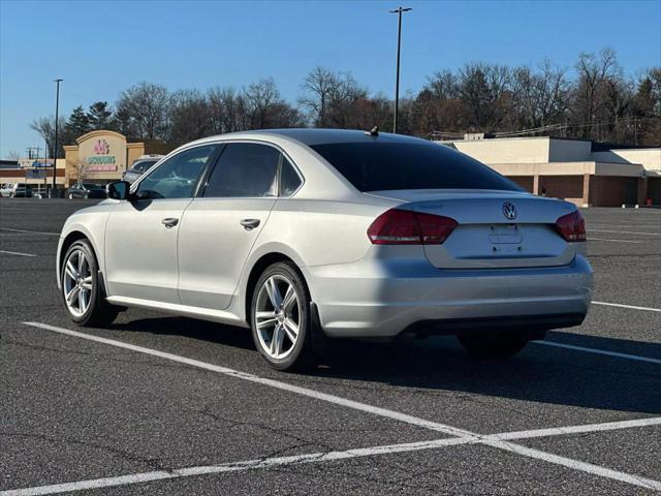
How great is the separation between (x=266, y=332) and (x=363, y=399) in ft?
3.82

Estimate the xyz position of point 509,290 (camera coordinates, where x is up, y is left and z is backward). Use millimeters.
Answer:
(-265, -1106, -6105)

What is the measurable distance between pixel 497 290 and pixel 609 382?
107 centimetres

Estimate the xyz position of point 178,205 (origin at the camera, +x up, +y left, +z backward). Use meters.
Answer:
(0.33, 1.17, -7.58)

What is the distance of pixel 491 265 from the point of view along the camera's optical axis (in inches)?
240

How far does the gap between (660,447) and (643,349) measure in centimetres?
306

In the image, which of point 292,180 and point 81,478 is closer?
point 81,478

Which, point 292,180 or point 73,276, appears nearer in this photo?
point 292,180

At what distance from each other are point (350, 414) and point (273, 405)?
0.48m

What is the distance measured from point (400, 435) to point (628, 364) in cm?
278

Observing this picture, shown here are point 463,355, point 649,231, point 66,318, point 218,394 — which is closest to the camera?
point 218,394

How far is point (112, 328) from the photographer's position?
8562mm

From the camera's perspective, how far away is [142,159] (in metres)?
26.9

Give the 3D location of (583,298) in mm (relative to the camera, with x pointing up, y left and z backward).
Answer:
(-329, -1659, -6500)

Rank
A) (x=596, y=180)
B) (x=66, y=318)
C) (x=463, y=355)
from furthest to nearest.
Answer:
(x=596, y=180), (x=66, y=318), (x=463, y=355)

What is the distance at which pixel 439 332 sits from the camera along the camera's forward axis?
5.99 m

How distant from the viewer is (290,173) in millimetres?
6820

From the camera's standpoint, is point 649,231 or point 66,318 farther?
point 649,231

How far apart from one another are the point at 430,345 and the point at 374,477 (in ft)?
12.3

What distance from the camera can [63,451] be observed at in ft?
15.1

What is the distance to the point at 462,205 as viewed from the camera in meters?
6.05

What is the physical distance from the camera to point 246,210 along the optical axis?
22.6ft

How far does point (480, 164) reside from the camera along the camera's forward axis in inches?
287
